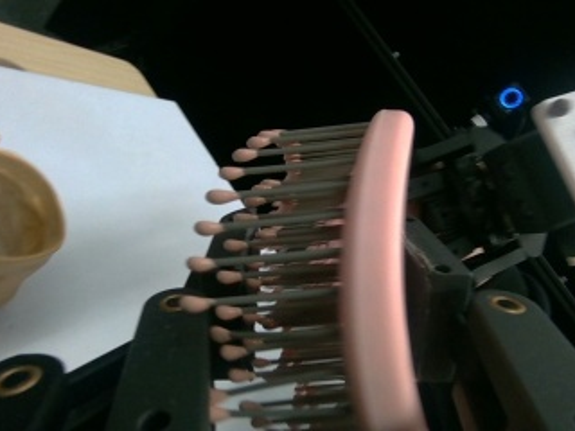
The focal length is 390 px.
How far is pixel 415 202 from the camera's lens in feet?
0.670

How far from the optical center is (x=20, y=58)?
432 mm

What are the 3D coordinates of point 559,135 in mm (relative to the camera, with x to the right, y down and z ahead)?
(103, -30, 148)

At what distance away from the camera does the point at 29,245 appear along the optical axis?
0.242 metres

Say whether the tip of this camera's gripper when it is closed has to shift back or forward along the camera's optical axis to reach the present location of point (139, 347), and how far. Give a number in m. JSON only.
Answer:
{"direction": "back", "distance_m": 0.052}

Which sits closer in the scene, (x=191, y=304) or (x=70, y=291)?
(x=191, y=304)

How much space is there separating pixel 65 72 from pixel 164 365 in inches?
21.14

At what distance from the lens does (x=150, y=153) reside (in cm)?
49.1

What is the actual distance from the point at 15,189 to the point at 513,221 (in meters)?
0.283

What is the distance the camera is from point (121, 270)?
349mm

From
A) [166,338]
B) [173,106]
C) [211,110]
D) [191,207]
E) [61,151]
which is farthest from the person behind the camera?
[211,110]

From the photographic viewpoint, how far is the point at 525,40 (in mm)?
1077

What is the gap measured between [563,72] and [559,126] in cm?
118.2

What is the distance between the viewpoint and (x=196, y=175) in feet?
1.806

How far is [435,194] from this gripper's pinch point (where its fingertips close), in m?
0.115

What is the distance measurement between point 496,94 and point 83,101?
1.091m

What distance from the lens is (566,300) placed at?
42.24 inches

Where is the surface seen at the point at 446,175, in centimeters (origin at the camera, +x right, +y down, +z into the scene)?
(8.1, -2.1, 20.0)

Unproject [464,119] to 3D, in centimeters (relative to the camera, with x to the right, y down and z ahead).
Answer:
(52.0, -28.3, 115.1)

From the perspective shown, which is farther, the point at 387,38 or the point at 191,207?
the point at 387,38

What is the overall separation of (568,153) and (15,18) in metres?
1.977

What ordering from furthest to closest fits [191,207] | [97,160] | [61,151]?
[191,207], [97,160], [61,151]

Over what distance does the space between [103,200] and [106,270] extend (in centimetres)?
8.0

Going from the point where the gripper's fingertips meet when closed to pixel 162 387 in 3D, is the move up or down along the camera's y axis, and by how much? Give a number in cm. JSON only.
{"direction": "down", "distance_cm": 1.6}

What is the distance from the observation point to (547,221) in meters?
0.165

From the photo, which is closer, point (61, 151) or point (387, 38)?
point (61, 151)

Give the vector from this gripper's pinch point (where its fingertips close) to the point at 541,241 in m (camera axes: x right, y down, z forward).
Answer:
(0.119, 0.005, 0.081)
